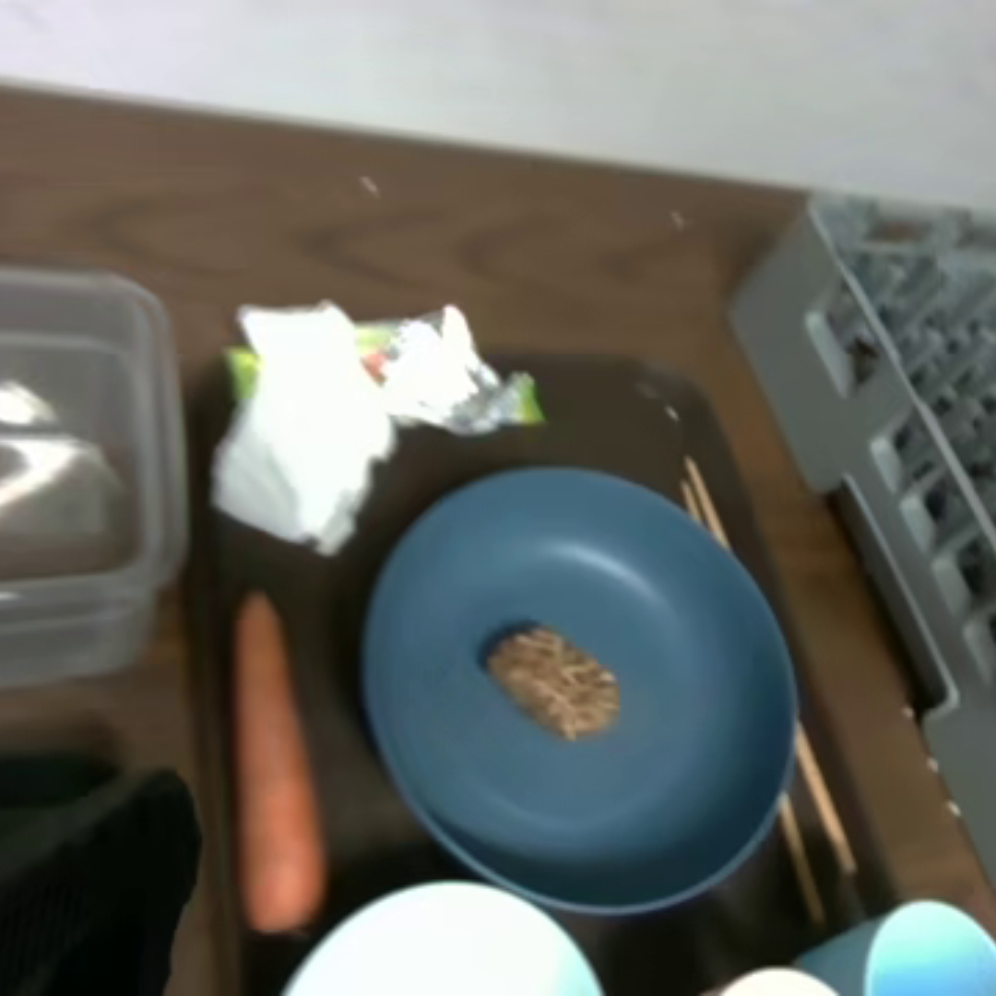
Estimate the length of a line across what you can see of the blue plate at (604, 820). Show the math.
Physical span ≈ 20.1 cm
Edges: (413, 527), (742, 855)
Apparent span = √((742 - 413)² + (855 - 527)²) = 465 px
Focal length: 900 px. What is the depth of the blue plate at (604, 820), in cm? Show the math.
Distance from the camera = focal length × physical span / apparent span = 900 × 20.1 / 465 = 38.9 cm
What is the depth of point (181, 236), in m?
0.48
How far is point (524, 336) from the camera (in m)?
0.55
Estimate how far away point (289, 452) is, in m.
0.41
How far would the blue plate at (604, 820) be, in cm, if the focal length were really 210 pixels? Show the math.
Distance from the camera = focal length × physical span / apparent span = 210 × 20.1 / 465 = 9.1 cm
